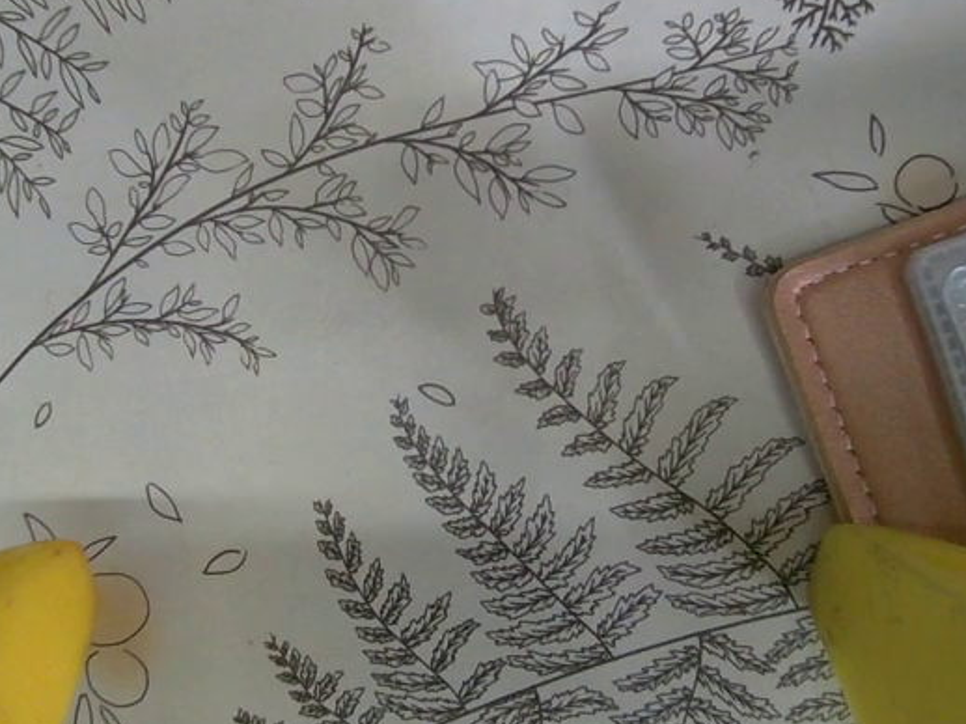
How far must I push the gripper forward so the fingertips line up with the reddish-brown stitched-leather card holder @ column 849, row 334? It's 0.4 in.
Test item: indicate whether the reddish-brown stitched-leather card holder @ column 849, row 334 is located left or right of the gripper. Right, no doubt.
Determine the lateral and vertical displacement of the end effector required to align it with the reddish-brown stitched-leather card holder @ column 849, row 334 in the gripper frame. Move 2.0 in to the right and 1.1 in up.
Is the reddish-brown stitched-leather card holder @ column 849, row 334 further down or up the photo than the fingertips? The reddish-brown stitched-leather card holder @ column 849, row 334 is further up in the photo.
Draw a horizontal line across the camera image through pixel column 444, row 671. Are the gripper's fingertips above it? Yes.
